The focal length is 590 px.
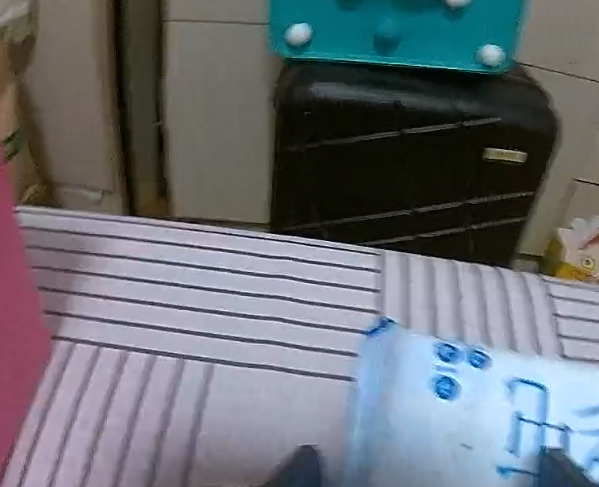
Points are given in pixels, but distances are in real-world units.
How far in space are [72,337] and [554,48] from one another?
0.834 meters

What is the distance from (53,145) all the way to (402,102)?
2.611ft

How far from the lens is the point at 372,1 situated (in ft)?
2.105

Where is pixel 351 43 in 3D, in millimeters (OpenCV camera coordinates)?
(54, -239, 678)

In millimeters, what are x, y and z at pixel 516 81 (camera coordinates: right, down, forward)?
(272, -219, 718)

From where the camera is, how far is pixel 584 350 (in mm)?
209

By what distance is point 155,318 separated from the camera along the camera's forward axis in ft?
0.679

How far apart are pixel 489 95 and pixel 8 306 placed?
64.2 centimetres

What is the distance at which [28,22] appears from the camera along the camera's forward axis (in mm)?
967

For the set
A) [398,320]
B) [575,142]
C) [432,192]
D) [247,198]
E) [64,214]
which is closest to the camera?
[398,320]

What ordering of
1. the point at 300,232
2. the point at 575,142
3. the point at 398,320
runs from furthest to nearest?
1. the point at 575,142
2. the point at 300,232
3. the point at 398,320

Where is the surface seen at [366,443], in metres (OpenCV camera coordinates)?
(0.018, 0.056, 0.158)

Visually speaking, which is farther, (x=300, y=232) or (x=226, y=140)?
(x=226, y=140)

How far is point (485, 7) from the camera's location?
2.068ft

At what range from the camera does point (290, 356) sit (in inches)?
7.80

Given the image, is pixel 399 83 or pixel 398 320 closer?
pixel 398 320

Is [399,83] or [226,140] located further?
[226,140]

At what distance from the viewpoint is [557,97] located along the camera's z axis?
86.2cm

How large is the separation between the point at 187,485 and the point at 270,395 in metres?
0.041

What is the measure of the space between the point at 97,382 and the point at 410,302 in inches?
4.66

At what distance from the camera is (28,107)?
110.3 centimetres

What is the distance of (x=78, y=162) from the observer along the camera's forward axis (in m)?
1.176

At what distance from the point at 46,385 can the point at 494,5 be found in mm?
628
